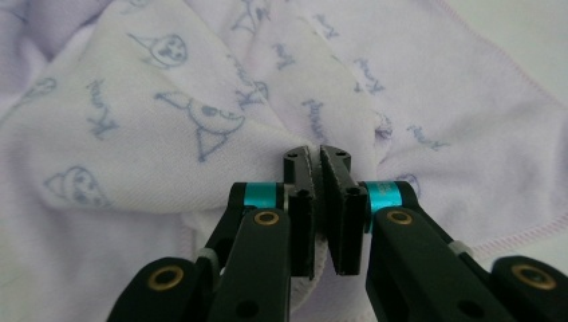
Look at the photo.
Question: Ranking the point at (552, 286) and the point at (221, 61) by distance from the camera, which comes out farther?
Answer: The point at (221, 61) is the farther one.

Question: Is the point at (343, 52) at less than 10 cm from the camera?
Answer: no

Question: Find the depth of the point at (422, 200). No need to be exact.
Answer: Approximately 14 cm.

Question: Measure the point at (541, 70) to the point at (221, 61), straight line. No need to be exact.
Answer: It's about 19 cm.

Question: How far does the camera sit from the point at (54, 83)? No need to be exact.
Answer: 15 cm.

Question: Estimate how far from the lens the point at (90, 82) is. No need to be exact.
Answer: It's 14 cm away.

